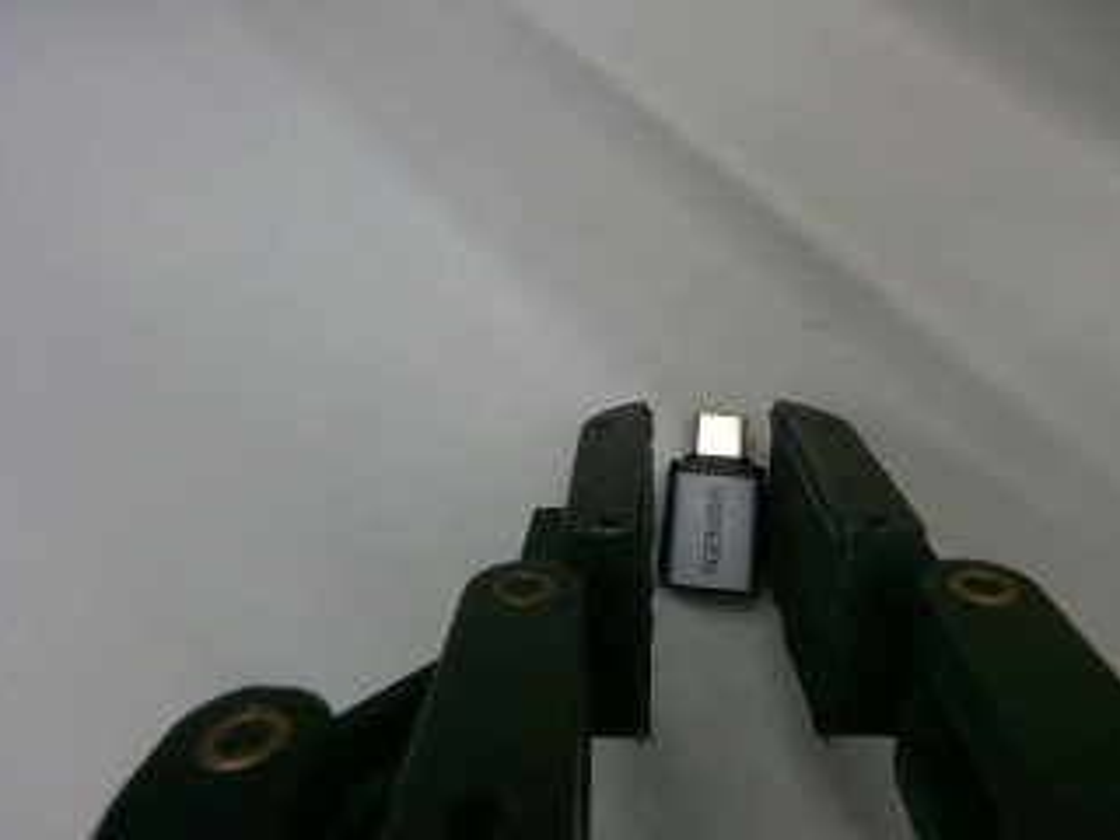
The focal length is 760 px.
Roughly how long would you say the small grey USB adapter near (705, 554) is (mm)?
26 mm.
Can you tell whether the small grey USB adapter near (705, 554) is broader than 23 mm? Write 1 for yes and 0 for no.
0
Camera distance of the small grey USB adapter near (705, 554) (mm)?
Estimated at 108 mm.
